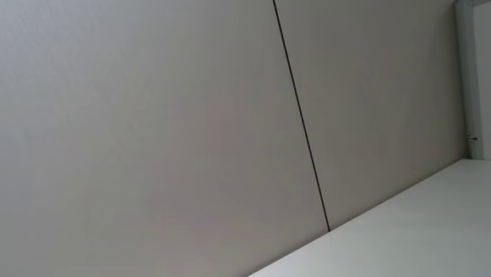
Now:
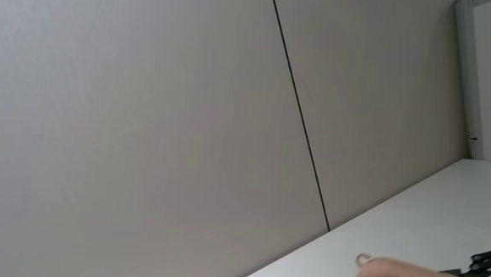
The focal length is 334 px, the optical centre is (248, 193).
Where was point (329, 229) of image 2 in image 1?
[329, 229]
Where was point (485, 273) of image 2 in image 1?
moved
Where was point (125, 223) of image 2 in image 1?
[126, 223]
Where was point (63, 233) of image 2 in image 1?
[64, 233]
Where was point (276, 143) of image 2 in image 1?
[276, 144]
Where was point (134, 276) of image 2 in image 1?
[135, 276]
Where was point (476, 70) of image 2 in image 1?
[476, 70]
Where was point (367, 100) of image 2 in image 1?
[367, 100]
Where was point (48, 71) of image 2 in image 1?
[49, 72]
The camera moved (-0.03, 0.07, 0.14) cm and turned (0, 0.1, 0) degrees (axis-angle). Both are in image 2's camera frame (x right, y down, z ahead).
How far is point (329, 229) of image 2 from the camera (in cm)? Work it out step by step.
In image 1: (329, 229)
Lens distortion: small
With the camera's turn undone = (329, 229) rotated by (0, -0.1, 0) degrees = (328, 229)
Shift in x = 328 - 329 = -1 px, too small to triangulate
Depth by eye ≈ 66.7 cm
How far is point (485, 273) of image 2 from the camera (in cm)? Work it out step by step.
In image 1: it moved, so can't triangulate
Depth by eye ≈ 21.9 cm
